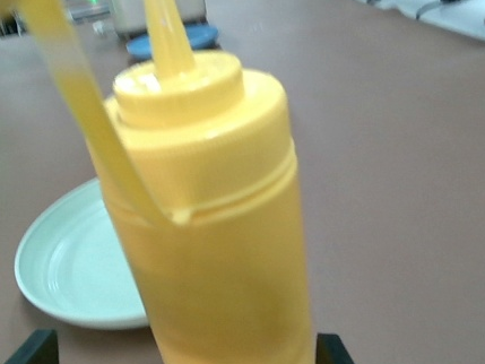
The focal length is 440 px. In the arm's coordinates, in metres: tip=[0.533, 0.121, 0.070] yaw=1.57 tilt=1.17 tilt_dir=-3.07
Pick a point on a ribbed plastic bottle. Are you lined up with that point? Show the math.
Ribbed plastic bottle: at (200, 121)
Where the gripper would land if lowered straight down: (190, 342)
Error right in the image ≈ 0.022 m
Error up in the image ≈ -0.007 m (as if seen from straight overhead; perspective puts the point's pixel above the landing spot)
Image right, in the arm's axes = (cos(yaw), sin(yaw)) = (cos(1.57), sin(1.57)) = (0.001, 1.000)
Image up, in the arm's axes = (-sin(yaw), cos(yaw)) = (-1.000, 0.001)
Move = error right · image right + error up · image up = 0.022 · (0.001, 1.000) + (-0.007) · (-1.000, 0.001) = (0.007, 0.022) m
Target = tip + move = (0.533, 0.121) + (0.007, 0.022) = (0.540, 0.143) m
Length of the move = √(0.007² + 0.022²) = 0.023 m
Lined up (within 0.02 m)? 0.023 ≥ 0.02, so no
